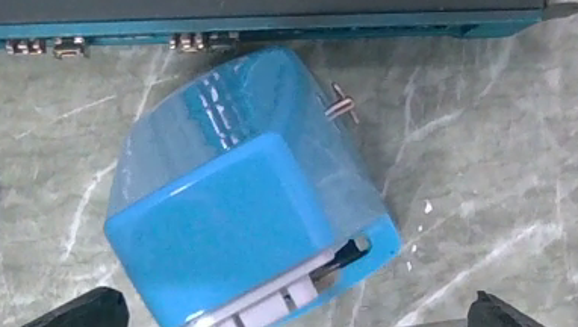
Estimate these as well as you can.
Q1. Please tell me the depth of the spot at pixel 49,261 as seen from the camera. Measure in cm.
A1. 32.0 centimeters.

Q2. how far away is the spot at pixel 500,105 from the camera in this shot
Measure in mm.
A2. 316 millimeters.

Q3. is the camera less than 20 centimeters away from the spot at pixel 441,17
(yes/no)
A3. No.

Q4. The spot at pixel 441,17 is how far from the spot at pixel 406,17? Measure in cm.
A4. 1.4 centimeters.

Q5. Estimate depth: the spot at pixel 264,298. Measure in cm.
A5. 12.2 centimeters.

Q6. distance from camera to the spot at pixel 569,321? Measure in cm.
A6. 31.7 centimeters.

